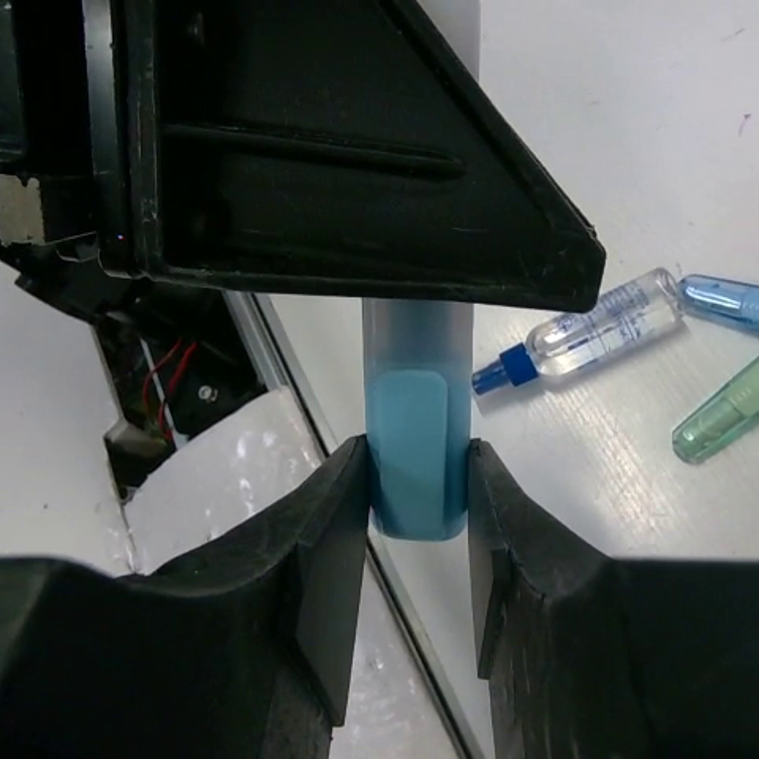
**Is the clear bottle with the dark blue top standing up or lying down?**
The bottle is lying down on its side.

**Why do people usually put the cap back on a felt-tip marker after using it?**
They put the cap back on to keep the ink from drying out.

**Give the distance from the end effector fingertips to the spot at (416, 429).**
Around 0.7 inches.

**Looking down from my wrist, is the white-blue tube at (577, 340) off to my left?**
No.

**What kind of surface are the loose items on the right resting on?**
a shiny white surface

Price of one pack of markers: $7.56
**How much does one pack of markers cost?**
$7.56

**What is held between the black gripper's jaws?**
a translucent blue tube-like object

